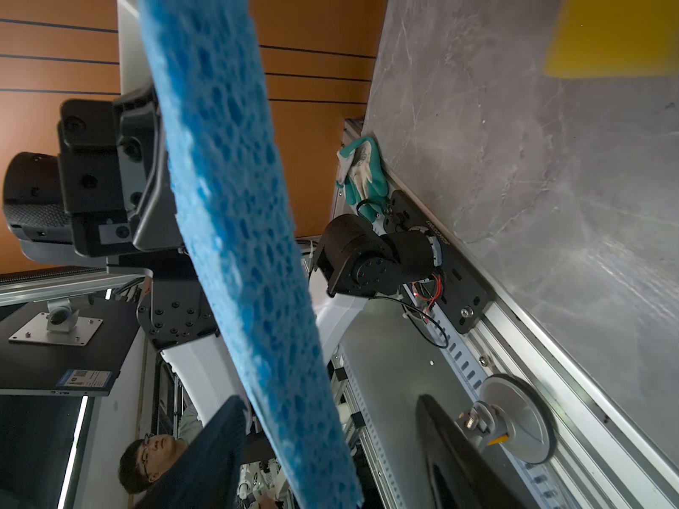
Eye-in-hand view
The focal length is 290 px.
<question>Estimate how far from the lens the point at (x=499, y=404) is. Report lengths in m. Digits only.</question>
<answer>0.297</answer>
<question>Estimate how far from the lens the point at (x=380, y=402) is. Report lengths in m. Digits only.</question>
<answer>0.577</answer>
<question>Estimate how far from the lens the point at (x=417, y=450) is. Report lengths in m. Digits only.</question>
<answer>0.476</answer>
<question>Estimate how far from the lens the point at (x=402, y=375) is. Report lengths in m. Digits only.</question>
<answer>0.487</answer>
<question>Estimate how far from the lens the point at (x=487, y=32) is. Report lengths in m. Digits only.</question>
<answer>0.269</answer>
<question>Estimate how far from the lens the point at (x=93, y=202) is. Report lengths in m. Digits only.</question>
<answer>0.136</answer>
